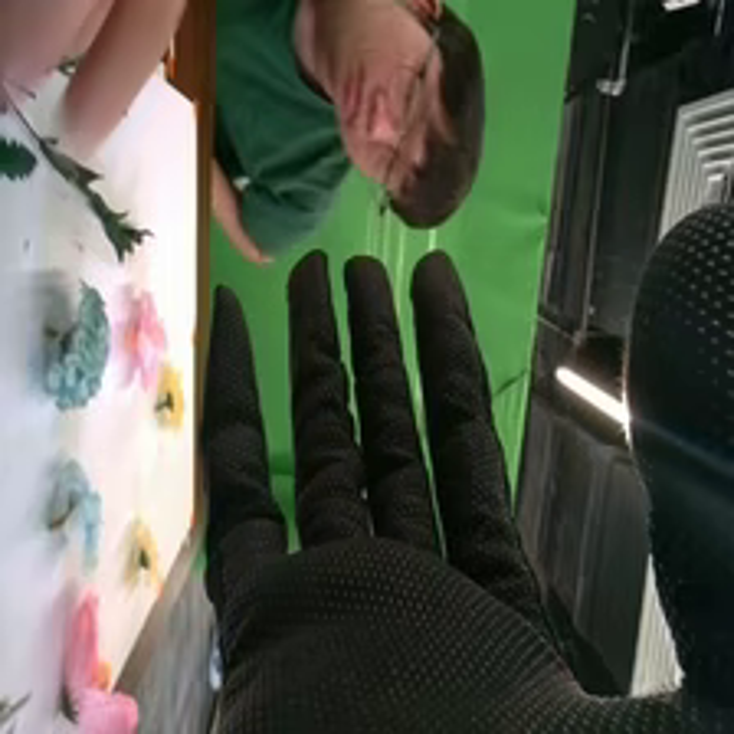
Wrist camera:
Tell me how far into the scene the spot at (83, 640) sits, measured from the camera. Answer in feet. Return JSON.
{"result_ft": 0.8}

Depth of the spot at (116, 381) from the viewer (feet)? Return JSON.
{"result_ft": 1.0}

Depth reading at the spot at (260, 332) (feet)? Return JSON.
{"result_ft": 4.6}

What's the depth of the spot at (588, 499) in this frame (feet)? Return JSON.
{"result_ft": 7.5}

How far back from the lens is the spot at (640, 37) (feet)? Return JSON.
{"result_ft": 7.2}

Say the depth of the spot at (489, 250). Answer in feet. Return JSON.
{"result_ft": 4.9}

Estimate, in the real 3D scene, the distance from the spot at (116, 381) to the spot at (489, 250). Answer in feet. Return JSON.
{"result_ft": 4.6}

